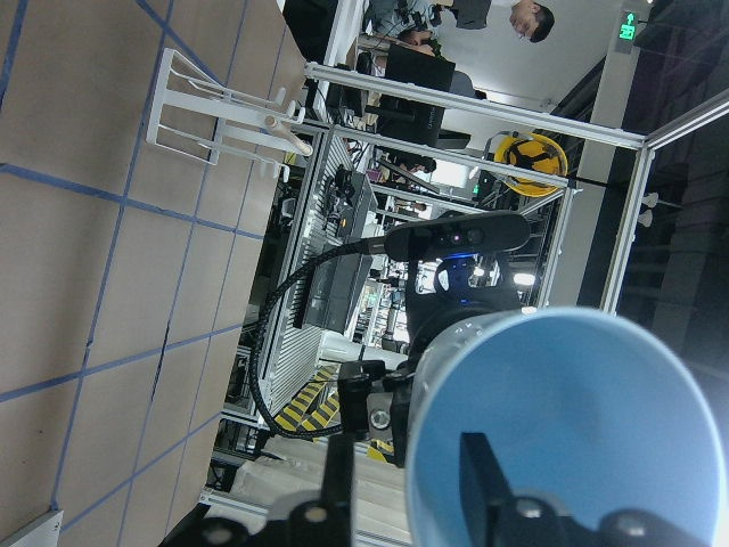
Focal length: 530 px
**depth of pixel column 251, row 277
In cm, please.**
138.5 centimetres

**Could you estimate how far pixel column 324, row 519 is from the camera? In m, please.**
0.112 metres

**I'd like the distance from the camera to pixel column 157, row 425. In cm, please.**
100.8 centimetres

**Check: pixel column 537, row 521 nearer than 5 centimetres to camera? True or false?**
false

